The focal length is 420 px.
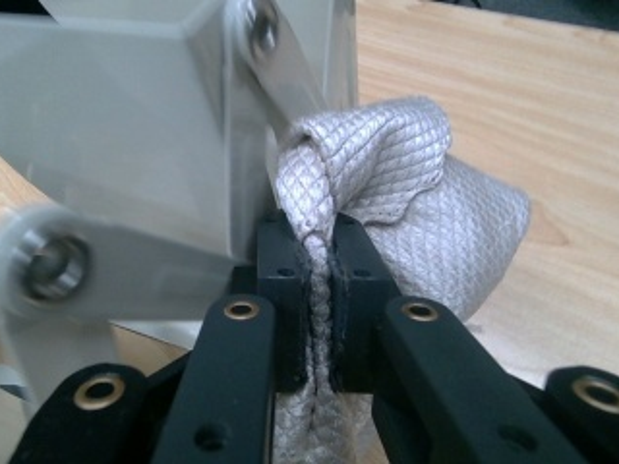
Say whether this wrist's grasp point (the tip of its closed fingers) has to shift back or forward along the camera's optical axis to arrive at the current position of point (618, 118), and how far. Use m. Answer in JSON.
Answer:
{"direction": "forward", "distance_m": 0.135}

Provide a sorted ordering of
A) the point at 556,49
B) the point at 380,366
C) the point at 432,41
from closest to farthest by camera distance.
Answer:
1. the point at 380,366
2. the point at 556,49
3. the point at 432,41

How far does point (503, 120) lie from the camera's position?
25.8cm

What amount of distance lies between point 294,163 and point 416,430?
0.060 metres

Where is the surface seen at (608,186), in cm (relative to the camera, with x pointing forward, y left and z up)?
(22.2, -14.8, 2.3)

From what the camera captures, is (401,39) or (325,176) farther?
(401,39)

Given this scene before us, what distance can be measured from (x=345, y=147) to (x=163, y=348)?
0.149 meters

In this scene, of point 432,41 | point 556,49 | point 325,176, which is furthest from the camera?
point 432,41

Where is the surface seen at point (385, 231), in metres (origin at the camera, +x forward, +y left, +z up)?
(0.115, -0.020, 0.000)

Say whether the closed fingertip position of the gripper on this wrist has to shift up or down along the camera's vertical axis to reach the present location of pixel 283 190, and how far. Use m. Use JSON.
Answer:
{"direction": "up", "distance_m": 0.018}

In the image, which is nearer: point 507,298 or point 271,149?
point 271,149

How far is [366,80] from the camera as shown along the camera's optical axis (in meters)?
0.300

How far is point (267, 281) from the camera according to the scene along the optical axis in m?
0.078

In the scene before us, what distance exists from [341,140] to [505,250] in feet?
0.210

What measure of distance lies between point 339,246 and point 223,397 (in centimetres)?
4.4

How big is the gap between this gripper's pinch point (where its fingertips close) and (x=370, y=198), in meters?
0.025

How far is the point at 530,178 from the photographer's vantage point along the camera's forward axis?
0.758 feet

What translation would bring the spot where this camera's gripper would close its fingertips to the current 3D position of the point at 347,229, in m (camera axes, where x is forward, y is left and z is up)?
(-0.016, -0.010, 0.009)

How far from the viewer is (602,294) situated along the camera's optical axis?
0.190 metres

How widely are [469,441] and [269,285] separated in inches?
1.63

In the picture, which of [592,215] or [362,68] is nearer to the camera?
[592,215]

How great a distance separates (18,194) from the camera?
281 mm

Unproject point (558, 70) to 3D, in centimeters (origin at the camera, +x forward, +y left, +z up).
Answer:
(27.8, -15.5, 10.2)

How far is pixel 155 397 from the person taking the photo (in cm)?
6.1

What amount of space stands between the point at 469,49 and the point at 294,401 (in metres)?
0.295

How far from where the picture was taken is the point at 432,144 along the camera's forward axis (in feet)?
0.366

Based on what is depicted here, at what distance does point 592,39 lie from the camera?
0.291m
